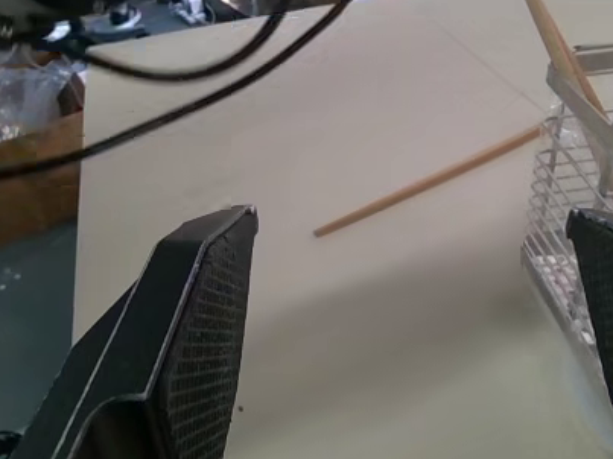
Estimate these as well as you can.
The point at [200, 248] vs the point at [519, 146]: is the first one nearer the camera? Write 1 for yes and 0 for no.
1

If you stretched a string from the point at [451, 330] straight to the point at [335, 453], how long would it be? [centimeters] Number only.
9.6

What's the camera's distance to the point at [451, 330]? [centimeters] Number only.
33.8

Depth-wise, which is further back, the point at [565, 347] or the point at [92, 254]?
point at [92, 254]

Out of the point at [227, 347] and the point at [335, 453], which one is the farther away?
point at [335, 453]

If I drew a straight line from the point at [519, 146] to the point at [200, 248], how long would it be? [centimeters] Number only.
43.8

